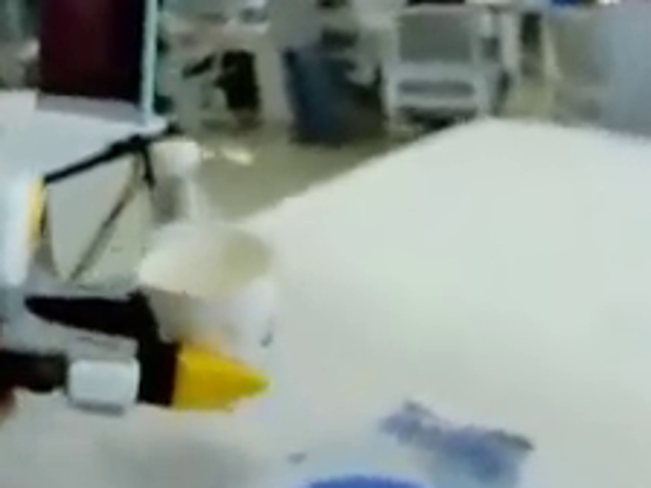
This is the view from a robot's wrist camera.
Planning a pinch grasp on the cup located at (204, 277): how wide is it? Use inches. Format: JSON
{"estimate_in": 2.9}
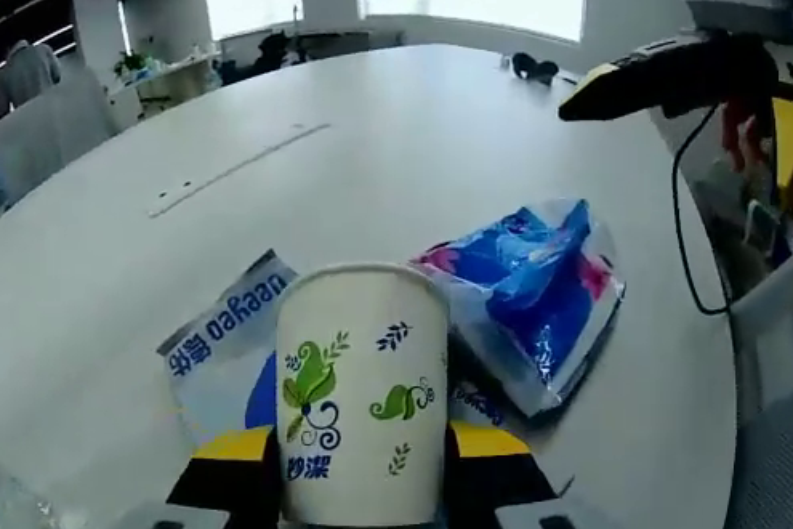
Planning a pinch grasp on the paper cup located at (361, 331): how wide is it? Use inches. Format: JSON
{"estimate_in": 2.1}
